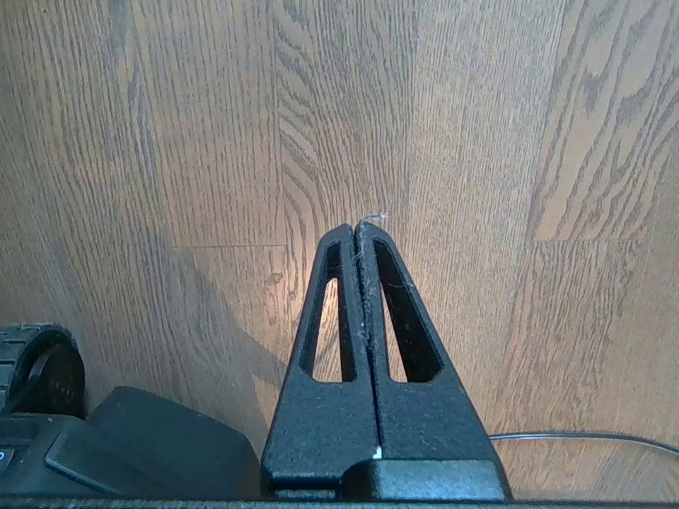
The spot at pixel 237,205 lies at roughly 46 centimetres from the camera.
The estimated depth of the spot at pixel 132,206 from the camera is 46 centimetres.
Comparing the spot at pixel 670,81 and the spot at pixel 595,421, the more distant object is the spot at pixel 595,421.
